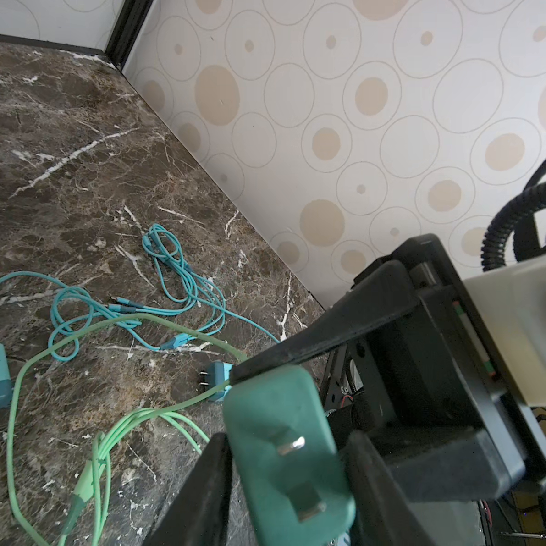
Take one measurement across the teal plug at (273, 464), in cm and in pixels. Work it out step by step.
True span: about 2.6 cm
Endpoints: (240, 475), (335, 445)
Apparent span = sqrt((335 - 240)^2 + (475 - 445)^2) = 100 px
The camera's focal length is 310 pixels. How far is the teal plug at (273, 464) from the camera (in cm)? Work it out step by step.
Depth = focal length * true span / apparent span = 310 * 2.6 / 100 = 8.1 cm
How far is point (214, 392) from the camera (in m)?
0.377
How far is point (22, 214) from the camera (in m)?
0.346
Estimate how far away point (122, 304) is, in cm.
37.5
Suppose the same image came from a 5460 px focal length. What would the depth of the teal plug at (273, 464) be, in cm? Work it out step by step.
Depth = focal length * true span / apparent span = 5460 * 2.6 / 100 = 142.0 cm
